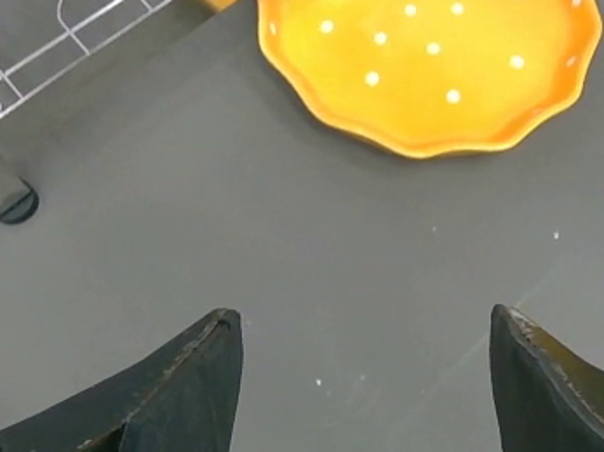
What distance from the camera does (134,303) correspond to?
345 millimetres

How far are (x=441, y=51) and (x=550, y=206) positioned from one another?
4.23 inches

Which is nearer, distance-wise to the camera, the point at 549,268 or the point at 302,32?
the point at 549,268

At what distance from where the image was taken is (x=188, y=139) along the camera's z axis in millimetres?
376

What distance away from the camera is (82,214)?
36.2 centimetres

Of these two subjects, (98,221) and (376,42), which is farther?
(376,42)

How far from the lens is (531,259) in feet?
1.155

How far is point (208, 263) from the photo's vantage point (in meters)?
0.352

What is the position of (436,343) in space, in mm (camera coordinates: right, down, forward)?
(68, 59, 337)

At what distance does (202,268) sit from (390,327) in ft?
0.328

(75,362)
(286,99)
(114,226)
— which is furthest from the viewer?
(286,99)

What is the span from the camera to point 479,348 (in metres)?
0.336

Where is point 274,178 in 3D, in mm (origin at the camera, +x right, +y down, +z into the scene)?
(-14, -25, 368)

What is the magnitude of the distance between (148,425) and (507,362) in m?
0.069

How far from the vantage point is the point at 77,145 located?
375 mm

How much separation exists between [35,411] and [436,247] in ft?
0.694

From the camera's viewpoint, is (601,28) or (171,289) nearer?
(171,289)

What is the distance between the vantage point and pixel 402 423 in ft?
1.062

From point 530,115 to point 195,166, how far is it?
0.182 meters

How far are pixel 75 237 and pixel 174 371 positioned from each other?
0.270 meters

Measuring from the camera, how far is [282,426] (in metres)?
0.324

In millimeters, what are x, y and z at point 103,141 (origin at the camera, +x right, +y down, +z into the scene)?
(-106, -45, 376)

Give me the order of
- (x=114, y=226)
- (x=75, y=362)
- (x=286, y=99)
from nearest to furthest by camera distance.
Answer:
(x=75, y=362)
(x=114, y=226)
(x=286, y=99)
